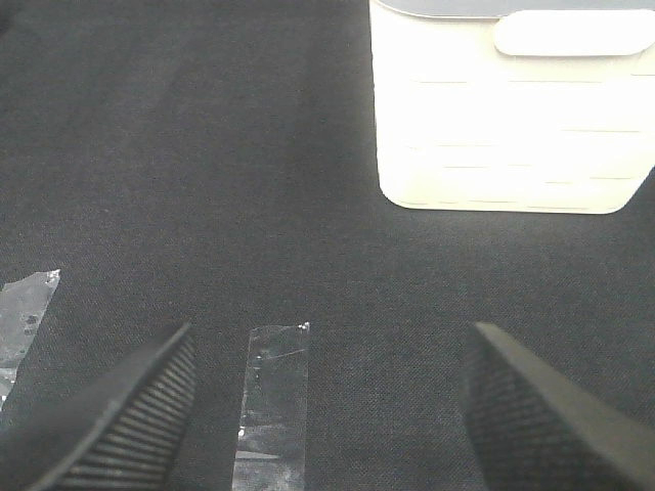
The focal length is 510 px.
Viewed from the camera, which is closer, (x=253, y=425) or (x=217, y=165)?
(x=253, y=425)

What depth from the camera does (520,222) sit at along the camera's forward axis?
1.393 feet

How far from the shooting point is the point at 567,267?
0.397m

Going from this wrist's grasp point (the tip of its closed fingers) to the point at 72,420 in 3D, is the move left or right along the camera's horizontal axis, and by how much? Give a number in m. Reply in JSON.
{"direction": "left", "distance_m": 0.038}

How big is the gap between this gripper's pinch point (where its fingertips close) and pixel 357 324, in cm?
25.7

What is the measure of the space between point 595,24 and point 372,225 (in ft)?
0.712

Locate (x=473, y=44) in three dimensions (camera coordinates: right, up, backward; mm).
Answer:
(83, 105, -296)

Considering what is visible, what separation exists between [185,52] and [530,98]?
0.413 meters

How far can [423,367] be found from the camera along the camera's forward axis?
35.2cm

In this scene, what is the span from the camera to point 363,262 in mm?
407

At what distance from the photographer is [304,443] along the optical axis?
12.75 inches

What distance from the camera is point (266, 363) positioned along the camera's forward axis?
0.357 meters

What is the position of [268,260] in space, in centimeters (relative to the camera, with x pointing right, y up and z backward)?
(-4.7, -2.6, -41.1)

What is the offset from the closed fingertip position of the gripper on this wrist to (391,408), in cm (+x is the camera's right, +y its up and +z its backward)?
(4.1, -8.7, -21.5)

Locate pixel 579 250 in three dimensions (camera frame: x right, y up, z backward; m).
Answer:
(0.198, -0.017, -0.406)

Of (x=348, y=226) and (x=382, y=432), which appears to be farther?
(x=348, y=226)

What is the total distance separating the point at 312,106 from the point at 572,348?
12.80 inches

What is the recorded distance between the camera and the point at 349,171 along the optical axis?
18.46 inches

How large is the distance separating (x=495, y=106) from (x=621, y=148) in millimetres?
98

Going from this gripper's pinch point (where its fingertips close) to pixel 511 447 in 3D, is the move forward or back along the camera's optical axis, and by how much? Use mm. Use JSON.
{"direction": "back", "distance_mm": 26}

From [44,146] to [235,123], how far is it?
18.5cm

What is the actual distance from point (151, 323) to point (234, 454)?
11.6 cm

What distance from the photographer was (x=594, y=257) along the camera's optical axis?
0.401 m

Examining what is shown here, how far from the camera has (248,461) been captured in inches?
12.54

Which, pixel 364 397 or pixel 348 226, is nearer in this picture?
pixel 364 397
